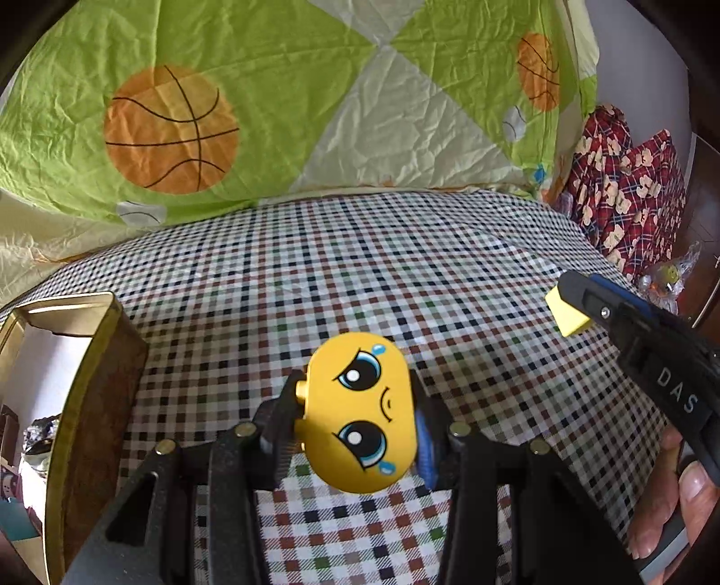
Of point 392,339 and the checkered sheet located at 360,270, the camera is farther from the checkered sheet located at 360,270.
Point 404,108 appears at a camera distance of 26.5 centimetres.
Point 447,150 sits 32.0 centimetres from the camera.
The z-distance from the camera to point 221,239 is 26.3 centimetres.
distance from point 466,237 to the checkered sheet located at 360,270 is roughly 14.0 centimetres
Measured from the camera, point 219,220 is 30.0 centimetres away.
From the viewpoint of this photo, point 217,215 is 30.0 centimetres away.
